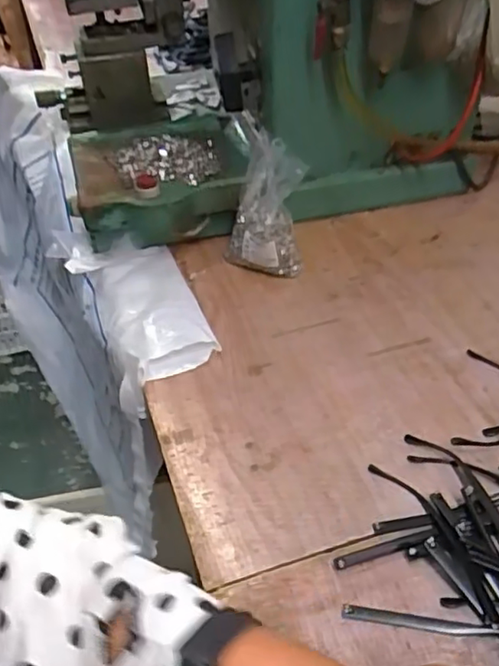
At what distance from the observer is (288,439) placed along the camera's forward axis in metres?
0.47

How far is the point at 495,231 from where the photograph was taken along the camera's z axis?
67.4cm

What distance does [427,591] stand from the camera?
1.212 feet

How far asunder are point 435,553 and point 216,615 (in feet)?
0.56

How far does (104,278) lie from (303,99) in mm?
256

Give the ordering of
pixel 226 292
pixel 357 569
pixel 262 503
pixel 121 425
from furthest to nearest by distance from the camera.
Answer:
pixel 121 425, pixel 226 292, pixel 262 503, pixel 357 569

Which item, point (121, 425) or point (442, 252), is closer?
point (442, 252)

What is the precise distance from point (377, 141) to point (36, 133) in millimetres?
504

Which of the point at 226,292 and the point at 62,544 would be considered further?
the point at 226,292

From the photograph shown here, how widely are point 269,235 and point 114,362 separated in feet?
0.62

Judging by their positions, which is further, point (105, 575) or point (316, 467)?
point (316, 467)

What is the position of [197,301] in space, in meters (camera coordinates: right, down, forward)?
(-0.049, -0.024, 0.592)

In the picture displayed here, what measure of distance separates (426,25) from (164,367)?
36.9cm

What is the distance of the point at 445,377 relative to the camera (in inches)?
20.33

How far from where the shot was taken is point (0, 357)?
1.62 m

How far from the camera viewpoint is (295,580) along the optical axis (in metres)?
0.38

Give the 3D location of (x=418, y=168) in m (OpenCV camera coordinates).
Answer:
(0.181, -0.168, 0.692)

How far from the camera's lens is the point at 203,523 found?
0.42m

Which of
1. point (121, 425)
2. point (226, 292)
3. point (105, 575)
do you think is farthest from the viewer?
point (121, 425)

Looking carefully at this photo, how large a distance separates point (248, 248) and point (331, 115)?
5.87 inches

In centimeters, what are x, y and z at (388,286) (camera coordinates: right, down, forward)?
(13.6, -3.9, 61.4)

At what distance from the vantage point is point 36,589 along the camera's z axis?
0.27 meters

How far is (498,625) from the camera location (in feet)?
1.14
